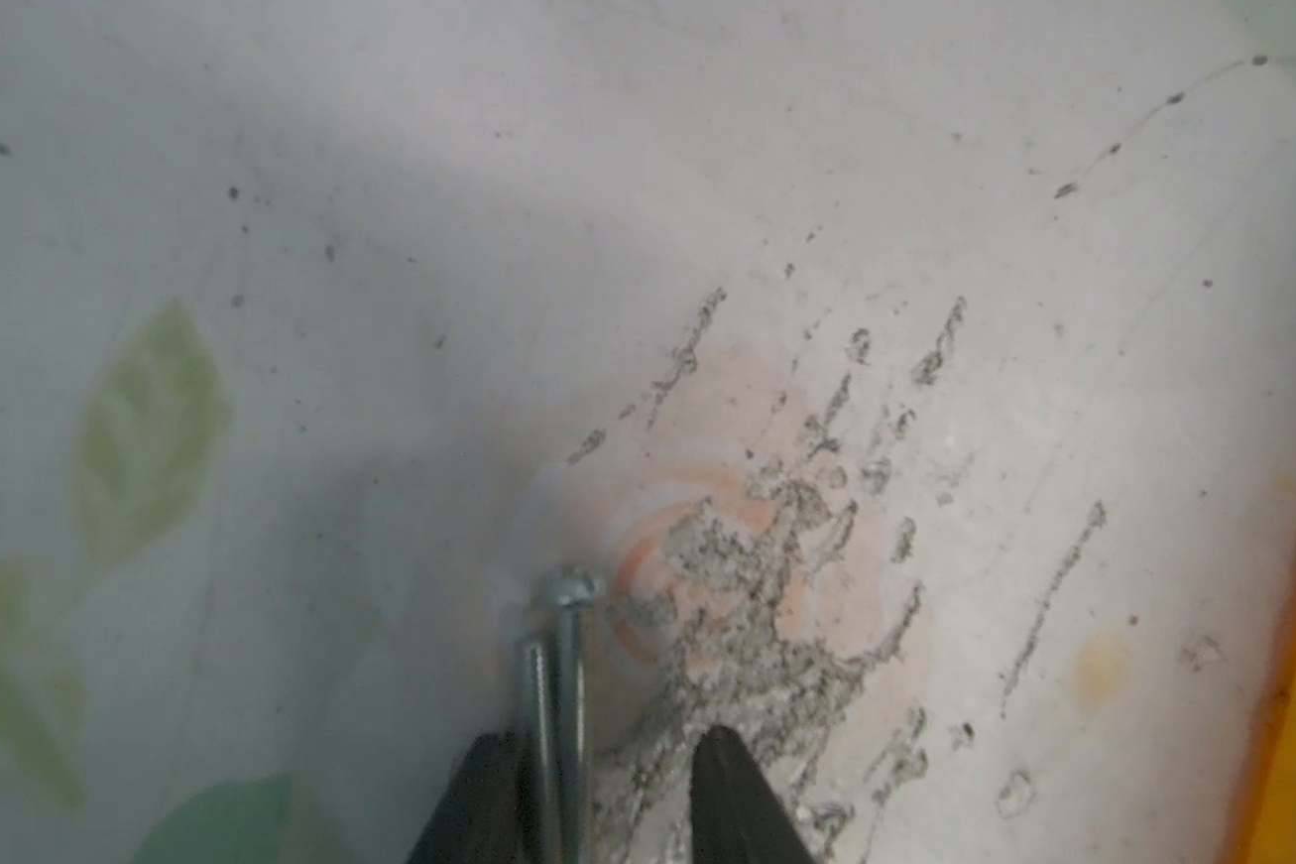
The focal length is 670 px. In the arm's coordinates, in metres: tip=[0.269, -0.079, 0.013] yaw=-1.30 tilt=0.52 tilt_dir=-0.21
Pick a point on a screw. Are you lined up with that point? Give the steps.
Screw: at (569, 592)
Spot straight below the gripper: (598, 723)
Offset right in the image: about -0.004 m
Offset up in the image: about 0.018 m
Image right, in the arm's axes = (cos(yaw), sin(yaw)) = (cos(-1.30), sin(-1.30)) = (0.267, -0.964)
Image up, in the arm's axes = (-sin(yaw), cos(yaw)) = (0.964, 0.267)
Move = offset right * image right + offset up * image up = -0.004 * (0.267, -0.964) + 0.018 * (0.964, 0.267) = (0.016, 0.009) m
New position = tip + move = (0.269, -0.079) + (0.016, 0.009) = (0.285, -0.070) m
Distance to move = sqrt(0.016^2 + 0.009^2) = 0.018 m
Lined up (within 0.02 m)? 0.018 < 0.02, so yes
